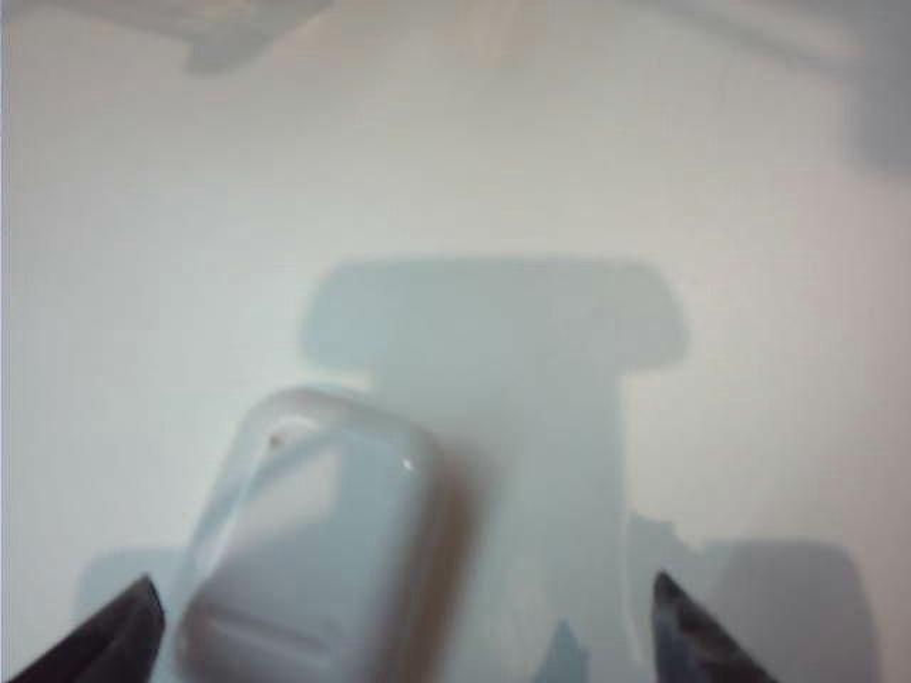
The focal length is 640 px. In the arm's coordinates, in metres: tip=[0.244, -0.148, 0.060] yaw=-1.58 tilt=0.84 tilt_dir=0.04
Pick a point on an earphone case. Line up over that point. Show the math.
Earphone case: at (306, 547)
Where the gripper would land: (425, 595)
Error right in the image ≈ -0.019 m
Error up in the image ≈ 0.008 m
Image right, in the arm's axes = (cos(yaw), sin(yaw)) = (cos(-1.58), sin(-1.58)) = (-0.009, -1.000)
Image up, in the arm's axes = (-sin(yaw), cos(yaw)) = (1.000, -0.009)
Move = error right × image right + error up × image up = -0.019 × (-0.009, -1.000) + 0.008 × (1.000, -0.009) = (0.008, 0.019) m
Goal = tip + move = (0.244, -0.148) + (0.008, 0.019) = (0.252, -0.129) m
Length of the move = √(0.008² + 0.019²) = 0.021 m
Lined up before moving (within 0.02 m)? 0.021 ≥ 0.02, so no
